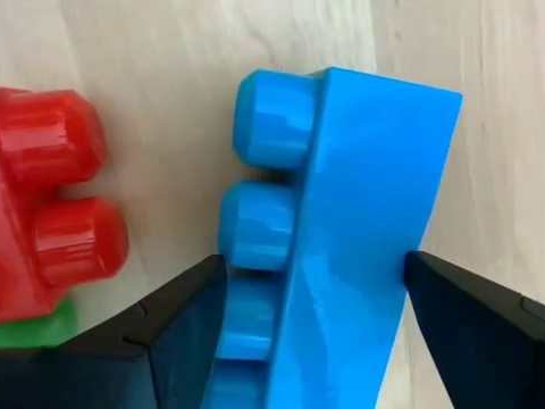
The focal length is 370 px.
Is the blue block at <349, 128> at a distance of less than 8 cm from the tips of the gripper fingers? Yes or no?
yes
